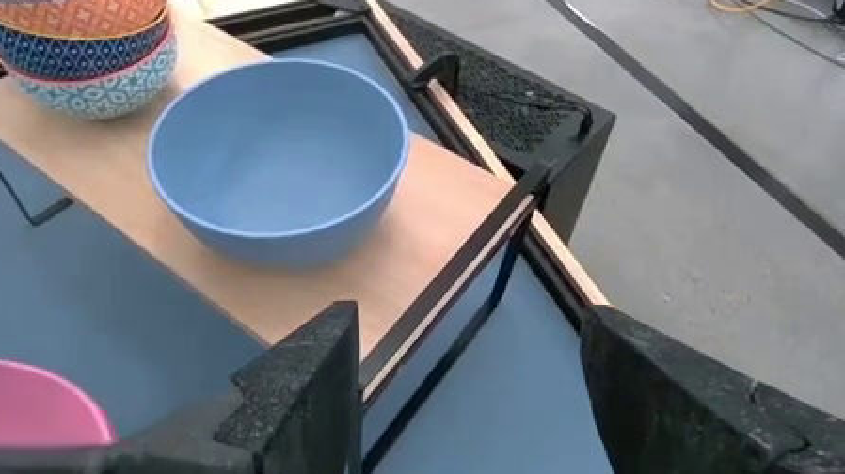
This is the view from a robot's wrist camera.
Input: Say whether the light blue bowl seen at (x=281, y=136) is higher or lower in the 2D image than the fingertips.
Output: higher
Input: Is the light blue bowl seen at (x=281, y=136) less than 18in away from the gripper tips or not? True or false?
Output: true
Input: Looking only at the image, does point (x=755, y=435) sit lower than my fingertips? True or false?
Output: true
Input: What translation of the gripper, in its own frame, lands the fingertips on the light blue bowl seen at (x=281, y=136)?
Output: 4.1in to the left, 1.3in down, 12.8in forward
